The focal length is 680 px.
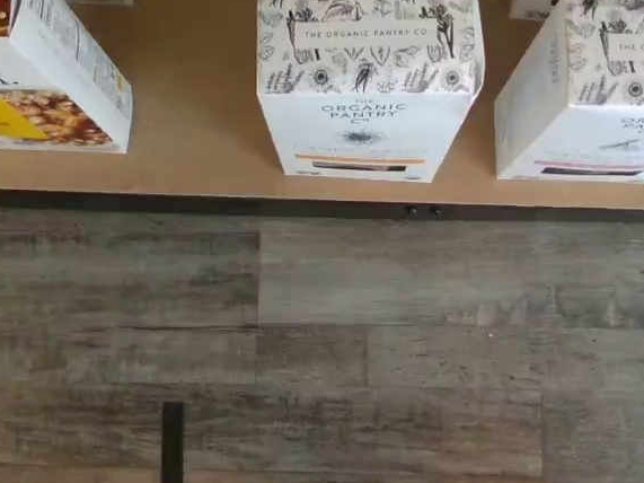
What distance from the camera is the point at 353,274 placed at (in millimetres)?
611

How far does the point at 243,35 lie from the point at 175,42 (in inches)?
2.23

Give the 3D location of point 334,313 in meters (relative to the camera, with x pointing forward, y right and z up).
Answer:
(0.605, 0.011, -0.064)

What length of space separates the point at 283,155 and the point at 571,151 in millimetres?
198

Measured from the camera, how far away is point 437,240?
61.3 cm

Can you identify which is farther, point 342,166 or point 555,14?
point 342,166

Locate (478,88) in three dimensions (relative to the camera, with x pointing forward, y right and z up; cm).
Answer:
(37.3, 8.6, 8.3)

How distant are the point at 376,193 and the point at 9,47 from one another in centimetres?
28.6

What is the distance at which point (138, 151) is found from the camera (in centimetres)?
55.9

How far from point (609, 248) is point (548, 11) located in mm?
212

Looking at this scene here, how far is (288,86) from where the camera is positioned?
374 mm

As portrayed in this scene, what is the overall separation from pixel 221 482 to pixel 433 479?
7.14 inches

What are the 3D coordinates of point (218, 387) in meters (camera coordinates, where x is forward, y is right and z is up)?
(0.598, -0.091, -0.128)

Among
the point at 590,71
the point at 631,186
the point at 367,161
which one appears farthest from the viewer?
the point at 631,186

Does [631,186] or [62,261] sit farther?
[62,261]

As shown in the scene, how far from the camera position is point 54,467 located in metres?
0.592

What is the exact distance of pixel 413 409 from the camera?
1.931 ft

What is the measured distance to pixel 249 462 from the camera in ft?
1.925

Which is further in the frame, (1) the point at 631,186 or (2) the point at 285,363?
(2) the point at 285,363

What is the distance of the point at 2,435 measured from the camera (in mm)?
598

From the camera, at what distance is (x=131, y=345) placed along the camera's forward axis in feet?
1.991

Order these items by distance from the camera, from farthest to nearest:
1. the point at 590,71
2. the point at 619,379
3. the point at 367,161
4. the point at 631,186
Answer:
the point at 619,379, the point at 631,186, the point at 367,161, the point at 590,71

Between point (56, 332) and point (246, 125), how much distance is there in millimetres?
253
